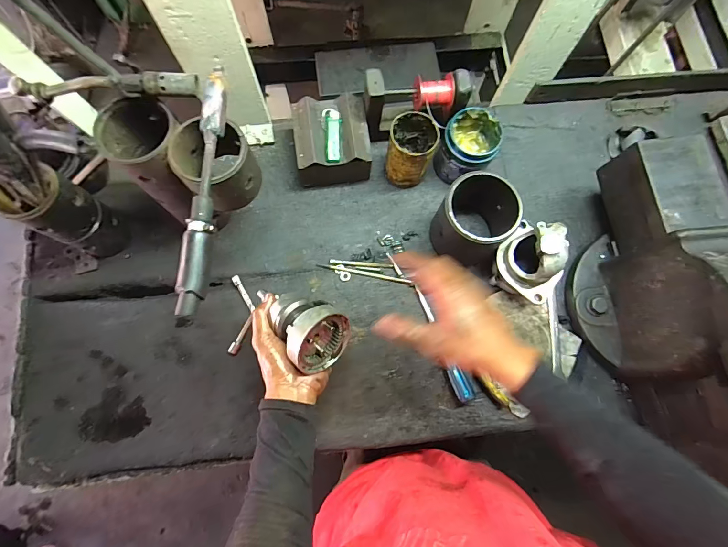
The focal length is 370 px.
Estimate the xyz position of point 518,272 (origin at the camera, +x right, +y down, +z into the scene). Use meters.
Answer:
(0.233, -0.002, 0.552)

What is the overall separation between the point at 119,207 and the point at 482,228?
24.68 inches

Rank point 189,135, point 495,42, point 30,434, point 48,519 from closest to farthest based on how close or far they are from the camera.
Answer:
point 189,135 < point 30,434 < point 495,42 < point 48,519

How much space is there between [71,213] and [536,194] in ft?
2.450

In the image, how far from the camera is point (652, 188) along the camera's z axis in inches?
20.03

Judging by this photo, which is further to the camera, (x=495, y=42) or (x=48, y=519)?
(x=48, y=519)

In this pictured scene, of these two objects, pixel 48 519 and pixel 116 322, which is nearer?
pixel 116 322

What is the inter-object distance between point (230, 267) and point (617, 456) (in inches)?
22.31

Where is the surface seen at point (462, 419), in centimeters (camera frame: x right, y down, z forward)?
(15.4, 22.8, 57.2)

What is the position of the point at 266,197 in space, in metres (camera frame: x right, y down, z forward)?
(-0.173, -0.135, 0.650)

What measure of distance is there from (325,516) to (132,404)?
350mm

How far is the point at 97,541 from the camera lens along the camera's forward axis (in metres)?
1.295

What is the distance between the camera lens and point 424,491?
42.8 cm

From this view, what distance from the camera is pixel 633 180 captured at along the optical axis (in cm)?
54.2

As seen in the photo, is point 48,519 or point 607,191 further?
point 48,519

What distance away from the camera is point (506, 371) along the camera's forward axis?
1.118 feet

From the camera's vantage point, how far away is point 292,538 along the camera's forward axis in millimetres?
357

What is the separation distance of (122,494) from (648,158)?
5.749 ft

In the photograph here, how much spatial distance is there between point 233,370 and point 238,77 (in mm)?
559

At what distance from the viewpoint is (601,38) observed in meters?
0.907

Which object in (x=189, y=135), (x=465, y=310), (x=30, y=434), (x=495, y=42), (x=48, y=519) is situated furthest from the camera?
(x=48, y=519)

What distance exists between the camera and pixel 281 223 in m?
0.642

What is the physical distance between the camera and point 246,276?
619 mm
